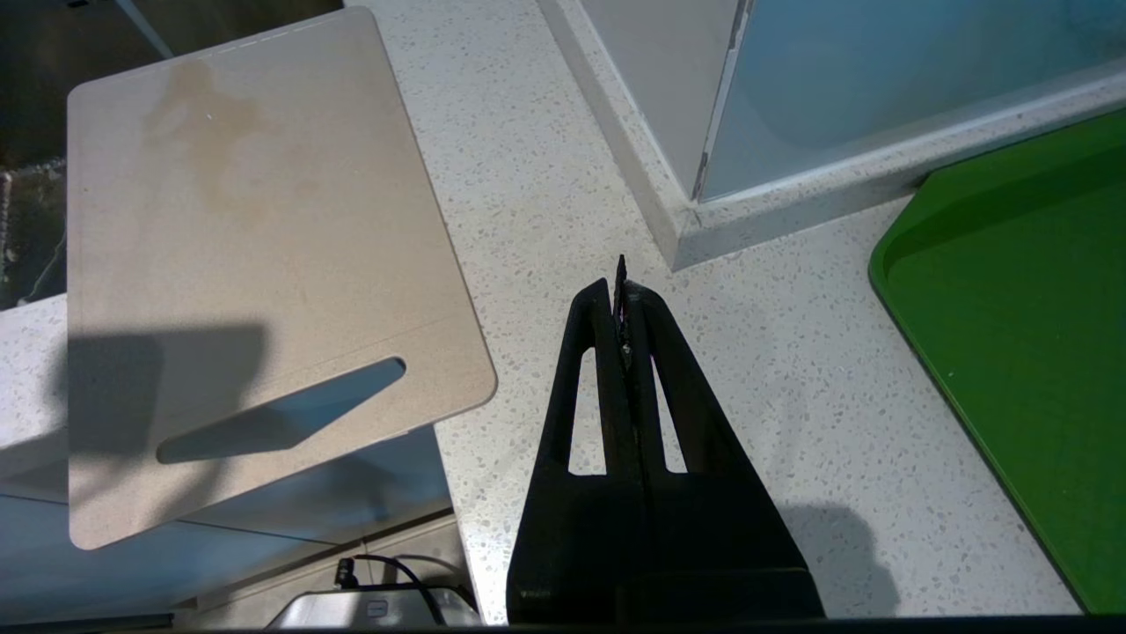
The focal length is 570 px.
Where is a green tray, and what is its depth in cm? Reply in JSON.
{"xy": [998, 258], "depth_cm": 36.4}
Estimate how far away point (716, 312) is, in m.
0.357
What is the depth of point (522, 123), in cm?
42.8
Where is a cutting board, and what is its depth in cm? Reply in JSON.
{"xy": [275, 342], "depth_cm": 35.0}
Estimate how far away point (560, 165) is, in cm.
40.9
